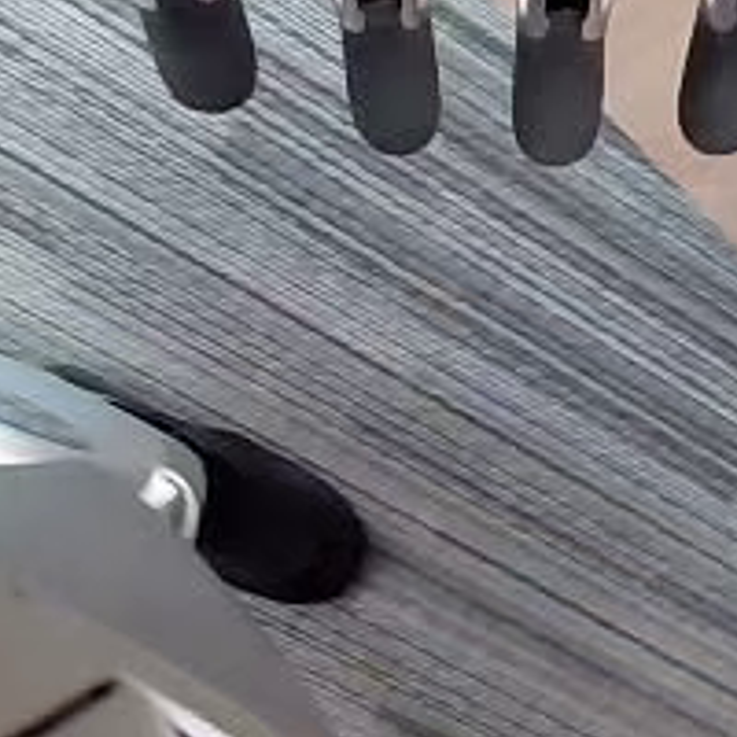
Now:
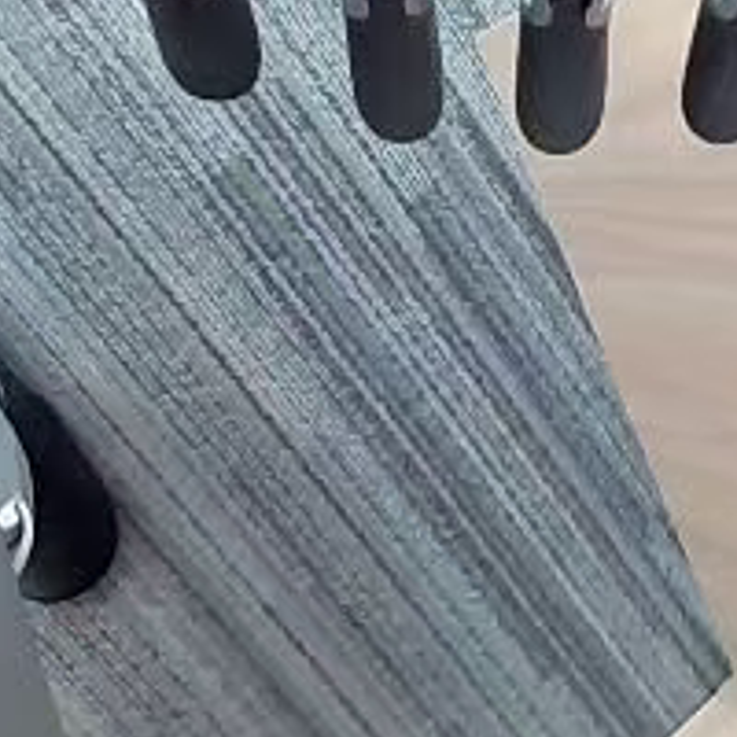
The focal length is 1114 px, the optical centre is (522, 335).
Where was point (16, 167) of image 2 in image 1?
[36, 213]
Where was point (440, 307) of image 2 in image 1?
[479, 190]
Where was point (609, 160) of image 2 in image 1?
out of view
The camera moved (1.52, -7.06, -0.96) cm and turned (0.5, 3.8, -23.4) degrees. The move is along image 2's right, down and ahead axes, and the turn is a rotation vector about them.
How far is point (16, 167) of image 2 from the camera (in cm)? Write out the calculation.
In image 1: (36, 213)
Lens distortion: small
With the camera's turn undone = (36, 213) rotated by (-0.5, -3.8, 23.4) degrees = (39, 16)
Disparity in y = 16 - 167 = -151 px
Pixels from centre = 16 - 335 = -319 px
Depth = (focal length * move down - pixels from centre * move ahead) / disparity = (1114 * (-7.06) - (-319) * (-0.96)) / (-151) = (-7864.84 - 306.24) / (-151) = -8171.08 / (-151) = 54.1 cm
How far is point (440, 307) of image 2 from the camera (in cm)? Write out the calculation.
In image 1: (479, 190)
Lens distortion: small
With the camera's turn undone = (479, 190) rotated by (-0.5, -3.8, 23.4) degrees = (466, 179)
Disparity in y = 179 - 307 = -128 px
Pixels from centre = 179 - 335 = -156 px
Depth = (focal length * move down - pixels from centre * move ahead) / disparity = (1114 * (-7.06) - (-156) * (-0.96)) / (-128) = (-7864.84 - 149.76) / (-128) = -8014.6 / (-128) = 62.6 cm
